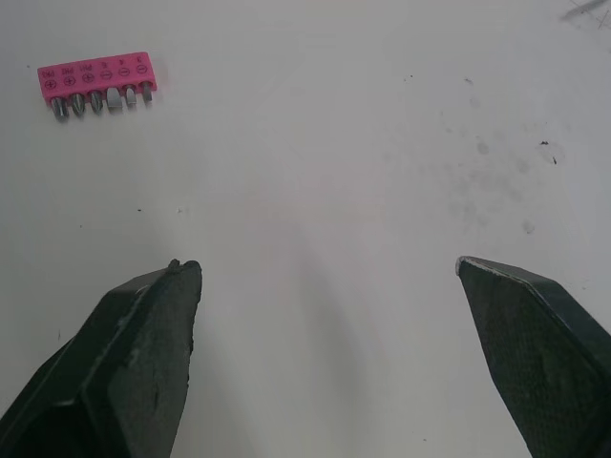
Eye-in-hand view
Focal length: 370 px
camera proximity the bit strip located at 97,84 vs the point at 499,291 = point at 499,291
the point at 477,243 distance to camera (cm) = 17.8
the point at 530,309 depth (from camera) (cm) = 6.9
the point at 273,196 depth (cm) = 16.4
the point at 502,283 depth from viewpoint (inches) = 3.1
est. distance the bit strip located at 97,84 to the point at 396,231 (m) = 0.144
